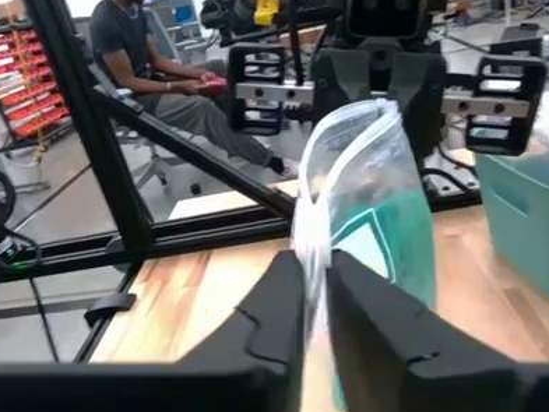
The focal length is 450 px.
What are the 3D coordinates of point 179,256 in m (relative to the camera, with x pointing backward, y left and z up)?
(-0.609, 0.128, -0.067)

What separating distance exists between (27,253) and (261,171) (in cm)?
210.2

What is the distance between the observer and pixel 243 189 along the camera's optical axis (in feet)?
1.865

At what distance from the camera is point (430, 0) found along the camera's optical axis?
24.5 cm

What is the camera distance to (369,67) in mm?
233

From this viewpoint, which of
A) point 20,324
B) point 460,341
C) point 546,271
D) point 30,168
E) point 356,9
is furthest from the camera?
point 30,168

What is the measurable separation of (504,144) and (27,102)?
187.63 inches

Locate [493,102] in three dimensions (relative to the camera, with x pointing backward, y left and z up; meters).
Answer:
(-0.246, -0.120, 0.057)

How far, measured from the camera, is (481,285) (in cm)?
42.5

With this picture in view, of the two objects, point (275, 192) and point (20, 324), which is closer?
point (275, 192)

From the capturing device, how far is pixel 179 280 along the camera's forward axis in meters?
0.554

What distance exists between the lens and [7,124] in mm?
3967

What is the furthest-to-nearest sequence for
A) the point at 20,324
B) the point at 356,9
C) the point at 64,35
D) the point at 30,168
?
the point at 30,168 > the point at 20,324 > the point at 64,35 > the point at 356,9

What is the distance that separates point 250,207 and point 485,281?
327 mm

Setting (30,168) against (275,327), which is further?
(30,168)

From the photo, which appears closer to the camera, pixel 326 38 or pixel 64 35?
pixel 326 38

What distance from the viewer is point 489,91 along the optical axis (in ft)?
0.821

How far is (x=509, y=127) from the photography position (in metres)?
0.252

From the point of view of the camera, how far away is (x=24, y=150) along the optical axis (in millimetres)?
4083

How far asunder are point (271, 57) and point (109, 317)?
0.379 m

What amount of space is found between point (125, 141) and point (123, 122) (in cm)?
4.4

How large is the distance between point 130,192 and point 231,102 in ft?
1.146

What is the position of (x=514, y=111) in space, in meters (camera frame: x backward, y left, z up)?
(-0.245, -0.131, 0.052)
